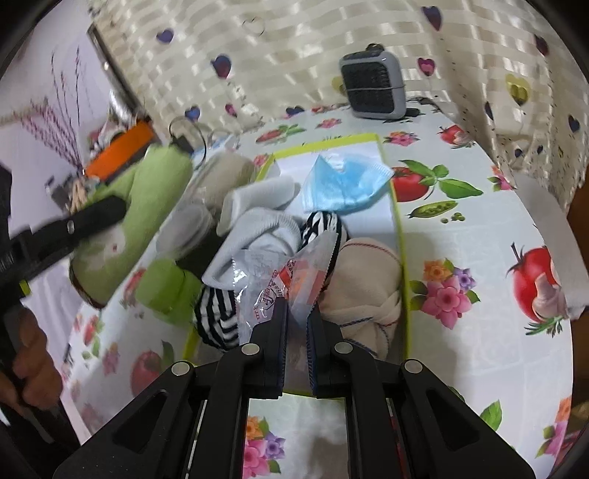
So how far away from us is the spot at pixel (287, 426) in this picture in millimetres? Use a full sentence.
The scene depth at the spot at pixel (287, 426) is 117 mm.
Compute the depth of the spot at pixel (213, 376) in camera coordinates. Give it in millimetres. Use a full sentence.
From the viewpoint of this photo, the spot at pixel (213, 376) is 66 mm away.
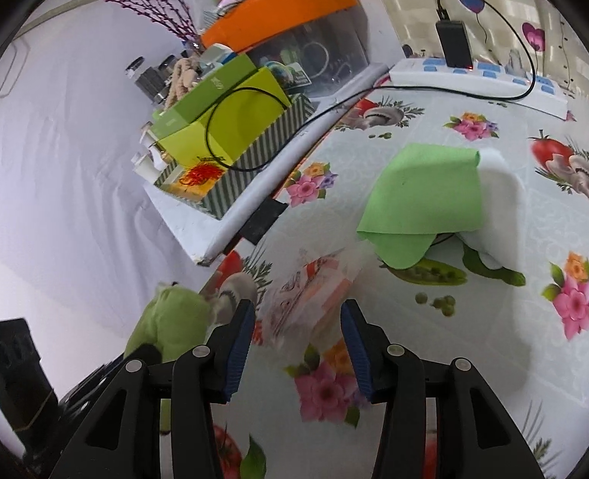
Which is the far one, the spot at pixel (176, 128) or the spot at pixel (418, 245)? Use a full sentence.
Of the two, the spot at pixel (176, 128) and the spot at pixel (418, 245), the farther is the spot at pixel (176, 128).
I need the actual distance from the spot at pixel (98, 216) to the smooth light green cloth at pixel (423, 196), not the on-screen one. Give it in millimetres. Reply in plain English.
Straight-line distance, the spot at pixel (98, 216) to the smooth light green cloth at pixel (423, 196): 987 mm.
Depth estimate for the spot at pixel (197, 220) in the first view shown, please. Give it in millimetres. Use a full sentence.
The distance from the camera to the spot at pixel (197, 220) in the first view shown is 208 mm.
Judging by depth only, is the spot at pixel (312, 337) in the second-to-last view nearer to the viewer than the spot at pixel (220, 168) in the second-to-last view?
yes
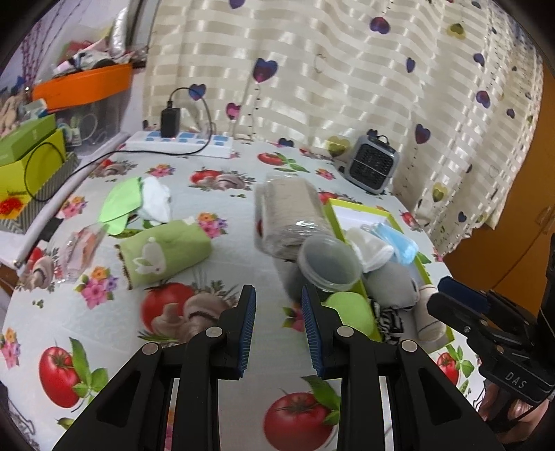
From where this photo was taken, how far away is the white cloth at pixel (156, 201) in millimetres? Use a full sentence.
The white cloth at pixel (156, 201) has a depth from the camera of 249 mm.
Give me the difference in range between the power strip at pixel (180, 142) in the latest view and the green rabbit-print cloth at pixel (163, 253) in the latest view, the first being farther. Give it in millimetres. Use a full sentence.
The depth offset of the power strip at pixel (180, 142) in the latest view relative to the green rabbit-print cloth at pixel (163, 253) in the latest view is 198 mm.
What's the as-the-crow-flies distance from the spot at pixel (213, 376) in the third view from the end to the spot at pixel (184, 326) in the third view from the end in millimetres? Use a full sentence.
Measured point to point, the spot at pixel (213, 376) in the third view from the end and the spot at pixel (184, 326) in the third view from the end are 146 mm apart.
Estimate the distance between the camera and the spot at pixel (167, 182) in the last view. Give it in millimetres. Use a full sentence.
The scene depth at the spot at pixel (167, 182) in the last view is 329 mm.
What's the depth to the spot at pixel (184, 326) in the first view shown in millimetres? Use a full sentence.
The camera sees the spot at pixel (184, 326) in the first view shown at a depth of 188 mm.
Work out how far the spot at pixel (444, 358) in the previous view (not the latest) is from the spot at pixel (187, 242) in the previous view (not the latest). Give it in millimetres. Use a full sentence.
The distance from the spot at pixel (444, 358) in the previous view (not the latest) to the spot at pixel (187, 242) in the previous view (not the latest) is 305 mm.
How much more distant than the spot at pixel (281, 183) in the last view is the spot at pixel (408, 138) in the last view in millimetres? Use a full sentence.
From the viewpoint, the spot at pixel (408, 138) in the last view is farther than the spot at pixel (281, 183) in the last view by approximately 256 mm.
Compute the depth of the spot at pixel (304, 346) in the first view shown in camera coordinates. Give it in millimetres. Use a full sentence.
In camera coordinates, the spot at pixel (304, 346) in the first view shown has a depth of 109 mm.
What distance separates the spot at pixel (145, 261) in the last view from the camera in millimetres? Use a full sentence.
The spot at pixel (145, 261) in the last view lies at roughly 185 mm from the camera.
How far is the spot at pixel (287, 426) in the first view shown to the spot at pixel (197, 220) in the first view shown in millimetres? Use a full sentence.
The spot at pixel (197, 220) in the first view shown lies at a distance from the spot at pixel (287, 426) in the first view shown of about 195 mm.
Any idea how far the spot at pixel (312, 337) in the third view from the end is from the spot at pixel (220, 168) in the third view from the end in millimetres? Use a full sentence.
The segment joining the spot at pixel (312, 337) in the third view from the end and the spot at pixel (220, 168) in the third view from the end has a length of 253 mm.
